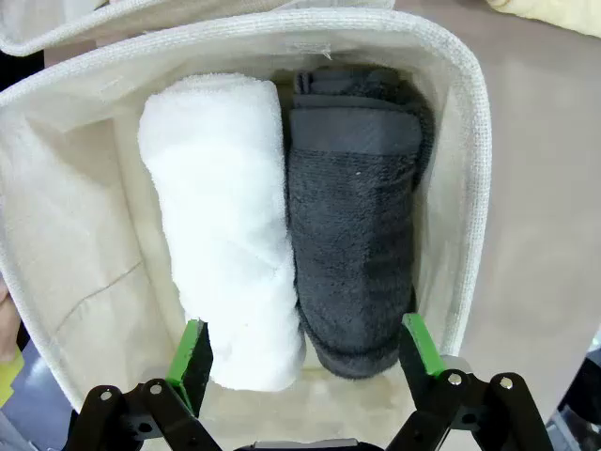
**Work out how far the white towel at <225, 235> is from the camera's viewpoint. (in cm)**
~17.7 centimetres

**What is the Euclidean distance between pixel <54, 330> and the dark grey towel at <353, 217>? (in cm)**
~18.4 centimetres

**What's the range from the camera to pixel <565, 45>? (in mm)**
~193 millimetres

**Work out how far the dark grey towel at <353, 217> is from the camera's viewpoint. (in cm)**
~16.7 centimetres

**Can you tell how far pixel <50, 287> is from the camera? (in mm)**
~159 millimetres

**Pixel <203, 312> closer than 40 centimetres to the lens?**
Yes

